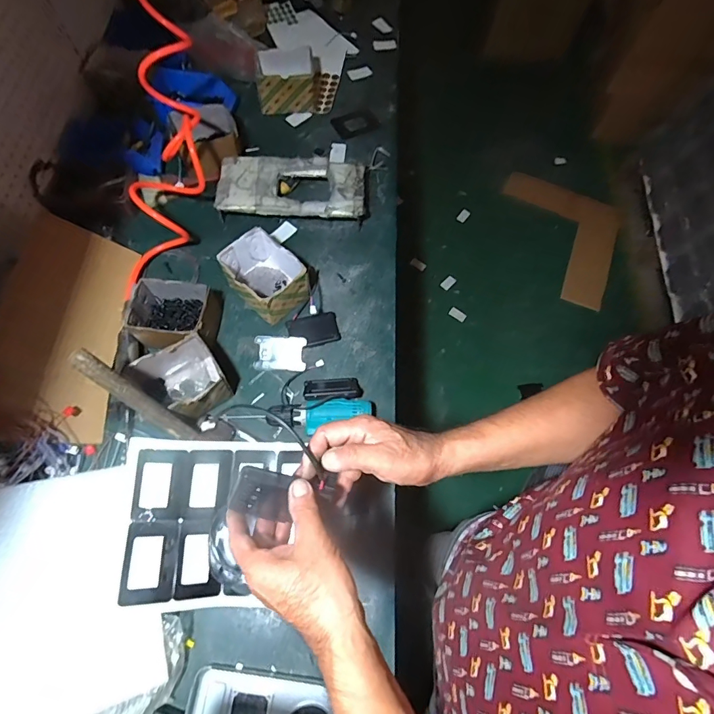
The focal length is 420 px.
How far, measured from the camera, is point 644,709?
18.9cm

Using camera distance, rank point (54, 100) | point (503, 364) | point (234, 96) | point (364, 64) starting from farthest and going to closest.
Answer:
point (503, 364) → point (364, 64) → point (234, 96) → point (54, 100)

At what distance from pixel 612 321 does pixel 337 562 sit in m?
1.763

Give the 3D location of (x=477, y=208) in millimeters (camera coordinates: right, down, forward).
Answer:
(554, -680, 1935)

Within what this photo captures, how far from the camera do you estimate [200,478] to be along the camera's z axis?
2.249ft

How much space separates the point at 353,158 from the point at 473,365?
35.67 inches

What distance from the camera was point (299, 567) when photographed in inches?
13.76

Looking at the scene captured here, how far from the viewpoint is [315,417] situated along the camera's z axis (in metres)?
0.733

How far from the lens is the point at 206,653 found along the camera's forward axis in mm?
629

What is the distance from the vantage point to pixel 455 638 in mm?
352

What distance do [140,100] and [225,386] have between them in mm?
767

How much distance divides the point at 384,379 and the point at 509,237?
54.29 inches

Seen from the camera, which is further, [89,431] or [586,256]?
[586,256]

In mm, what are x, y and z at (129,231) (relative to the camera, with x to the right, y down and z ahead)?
(-500, -276, 925)

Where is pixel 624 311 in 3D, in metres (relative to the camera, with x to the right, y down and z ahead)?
(1.098, -0.187, 1.729)

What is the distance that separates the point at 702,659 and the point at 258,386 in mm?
704

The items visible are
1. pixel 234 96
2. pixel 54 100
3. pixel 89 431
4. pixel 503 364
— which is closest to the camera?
pixel 89 431

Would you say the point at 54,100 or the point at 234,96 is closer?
the point at 54,100

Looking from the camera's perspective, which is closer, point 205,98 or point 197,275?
point 197,275

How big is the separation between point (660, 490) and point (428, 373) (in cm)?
137.6

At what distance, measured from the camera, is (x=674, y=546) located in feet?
0.671

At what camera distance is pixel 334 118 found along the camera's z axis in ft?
3.528

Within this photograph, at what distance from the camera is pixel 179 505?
66.8cm
